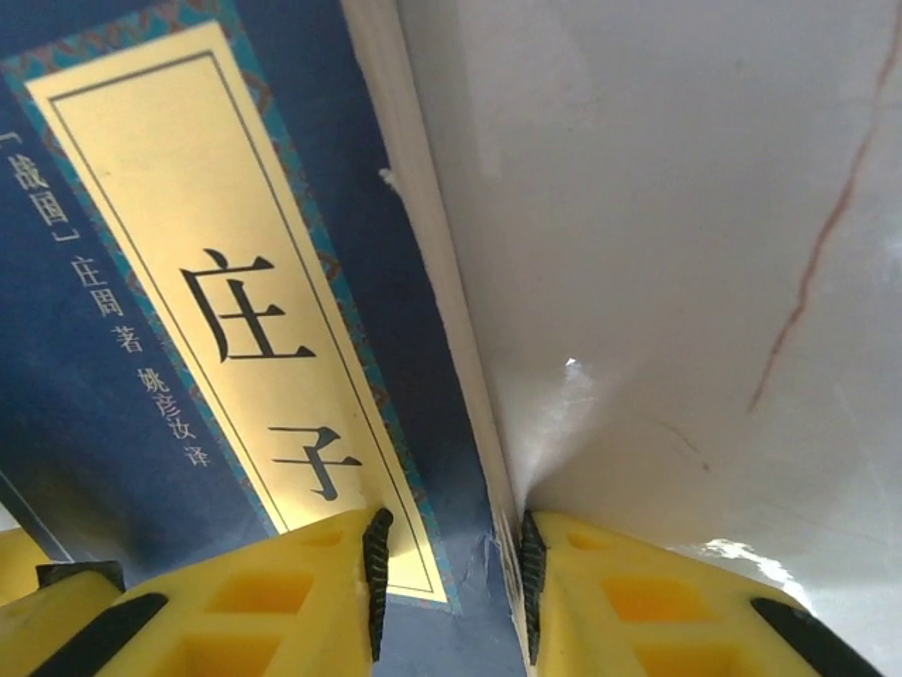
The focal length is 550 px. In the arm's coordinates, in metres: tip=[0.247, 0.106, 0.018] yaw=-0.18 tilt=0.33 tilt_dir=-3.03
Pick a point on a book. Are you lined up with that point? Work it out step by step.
Book: pixel (85, 423)
Where the gripper would land: (458, 530)
Error right in the image ≈ -0.076 m
Error up in the image ≈ 0.006 m
Image right, in the arm's axes = (cos(yaw), sin(yaw)) = (cos(-0.18), sin(-0.18)) = (0.984, -0.179)
Image up, in the arm's axes = (-sin(yaw), cos(yaw)) = (0.179, 0.984)
Move = error right × image right + error up × image up = -0.076 × (0.984, -0.179) + 0.006 × (0.179, 0.984) = (-0.074, 0.020) m
New position = tip + move = (0.247, 0.106) + (-0.074, 0.020) = (0.173, 0.126) m
Length of the move = √((-0.074)² + 0.020²) = 0.077 m
Lined up (within 0.02 m)? 0.077 ≥ 0.02, so no
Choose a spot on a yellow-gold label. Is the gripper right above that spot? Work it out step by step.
Yellow-gold label: pixel (240, 310)
Where the gripper would land: (458, 530)
Error right in the image ≈ -0.035 m
Error up in the image ≈ 0.037 m
Image right, in the arm's axes = (cos(yaw), sin(yaw)) = (cos(-0.18), sin(-0.18)) = (0.984, -0.179)
Image up, in the arm's axes = (-sin(yaw), cos(yaw)) = (0.179, 0.984)
Move = error right × image right + error up × image up = -0.035 × (0.984, -0.179) + 0.037 × (0.179, 0.984) = (-0.028, 0.043) m
New position = tip + move = (0.247, 0.106) + (-0.028, 0.043) = (0.219, 0.149) m
Length of the move = √((-0.028)² + 0.043²) = 0.051 m
Lined up (within 0.02 m)? 0.051 ≥ 0.02, so no
